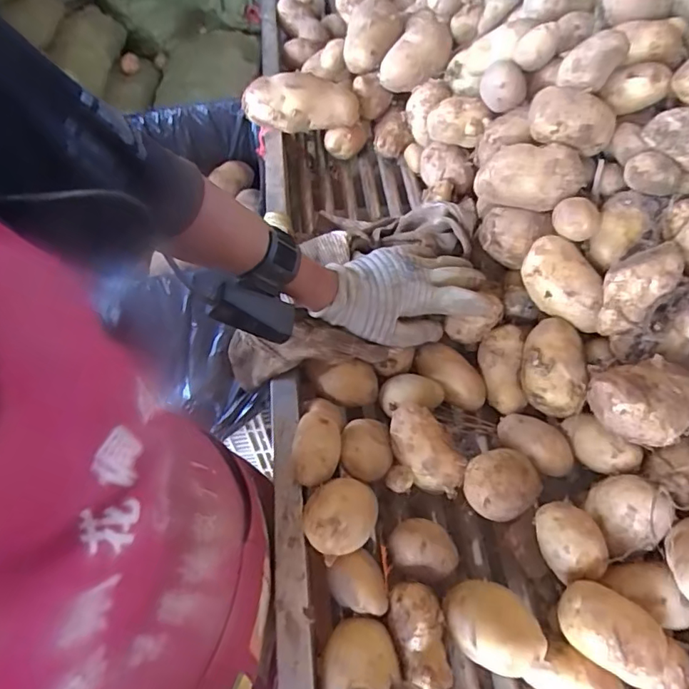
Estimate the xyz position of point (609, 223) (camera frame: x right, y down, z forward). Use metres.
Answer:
(0.261, -0.119, 0.521)

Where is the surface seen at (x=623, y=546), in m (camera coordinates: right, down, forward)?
(0.226, 0.163, 0.427)

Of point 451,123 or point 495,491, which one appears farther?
point 451,123

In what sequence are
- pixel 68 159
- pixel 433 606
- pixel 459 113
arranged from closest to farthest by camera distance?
pixel 68 159
pixel 433 606
pixel 459 113

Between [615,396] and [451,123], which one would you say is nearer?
[615,396]

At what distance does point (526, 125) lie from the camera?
22.09 inches

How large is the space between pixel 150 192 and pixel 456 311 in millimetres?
306

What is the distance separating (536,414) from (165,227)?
14.59 inches

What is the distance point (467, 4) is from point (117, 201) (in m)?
0.63

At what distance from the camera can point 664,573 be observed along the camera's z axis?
40.5 cm

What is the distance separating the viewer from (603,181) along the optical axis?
1.799 feet

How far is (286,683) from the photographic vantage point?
36.9 centimetres

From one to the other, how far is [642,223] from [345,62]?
1.579 ft

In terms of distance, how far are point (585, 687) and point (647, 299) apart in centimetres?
30.4

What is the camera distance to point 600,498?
439 millimetres

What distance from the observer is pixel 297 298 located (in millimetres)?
480

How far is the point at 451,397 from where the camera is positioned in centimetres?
51.6

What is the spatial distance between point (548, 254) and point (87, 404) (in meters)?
0.43

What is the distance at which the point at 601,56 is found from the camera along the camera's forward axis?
523mm

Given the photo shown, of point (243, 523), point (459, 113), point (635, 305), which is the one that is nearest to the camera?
point (243, 523)

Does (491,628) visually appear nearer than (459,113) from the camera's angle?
Yes

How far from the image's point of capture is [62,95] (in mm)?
280

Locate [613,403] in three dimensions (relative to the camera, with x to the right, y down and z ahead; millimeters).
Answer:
(209, 46, 411)
